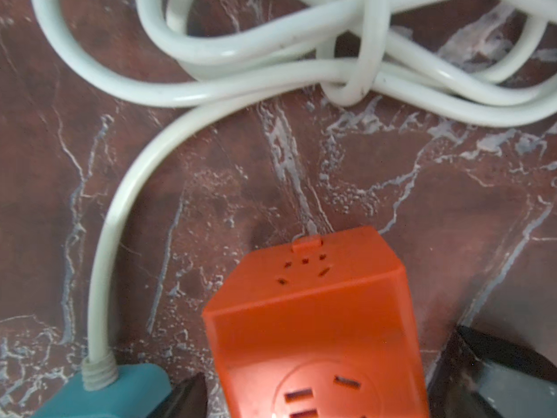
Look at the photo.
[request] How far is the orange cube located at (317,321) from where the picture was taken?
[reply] Around 0.082 m.
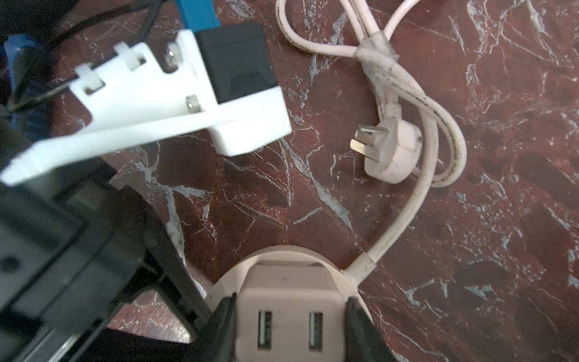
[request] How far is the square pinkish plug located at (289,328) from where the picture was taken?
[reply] Around 0.086 m.
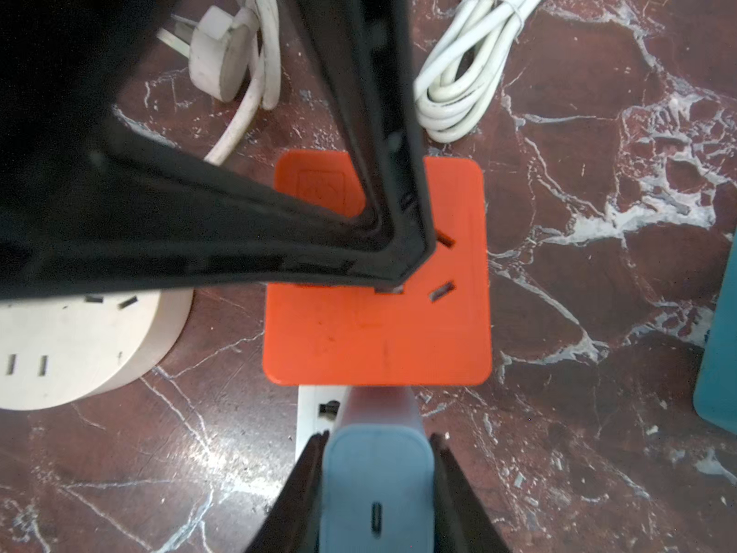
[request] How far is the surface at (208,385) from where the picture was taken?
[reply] Around 0.164 m.
